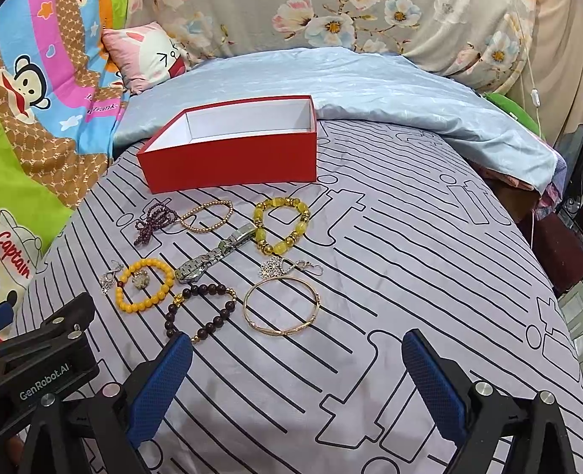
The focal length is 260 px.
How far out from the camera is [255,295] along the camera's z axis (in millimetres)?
214

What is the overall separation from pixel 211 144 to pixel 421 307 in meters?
0.274

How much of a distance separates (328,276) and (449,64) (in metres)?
1.289

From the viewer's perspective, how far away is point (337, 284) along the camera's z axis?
0.216 m

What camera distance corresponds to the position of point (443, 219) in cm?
26.4

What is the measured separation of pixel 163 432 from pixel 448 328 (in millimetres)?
233

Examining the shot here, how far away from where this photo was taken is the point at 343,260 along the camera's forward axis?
234mm

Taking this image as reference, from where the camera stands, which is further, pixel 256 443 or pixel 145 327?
pixel 145 327

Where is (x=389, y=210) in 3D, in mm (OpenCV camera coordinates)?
(109, -31, 279)

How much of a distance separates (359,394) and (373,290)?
88 mm

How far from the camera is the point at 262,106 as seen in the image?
1.372 feet

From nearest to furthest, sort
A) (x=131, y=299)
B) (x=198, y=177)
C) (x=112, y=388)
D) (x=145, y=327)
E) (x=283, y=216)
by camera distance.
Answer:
(x=112, y=388) < (x=145, y=327) < (x=131, y=299) < (x=283, y=216) < (x=198, y=177)

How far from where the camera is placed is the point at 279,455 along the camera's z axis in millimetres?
122

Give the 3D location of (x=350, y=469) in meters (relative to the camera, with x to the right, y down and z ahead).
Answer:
(0.037, 0.143, 0.112)

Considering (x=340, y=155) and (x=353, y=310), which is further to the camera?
(x=340, y=155)

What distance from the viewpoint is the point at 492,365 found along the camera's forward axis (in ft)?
0.484

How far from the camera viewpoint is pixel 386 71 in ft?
2.643

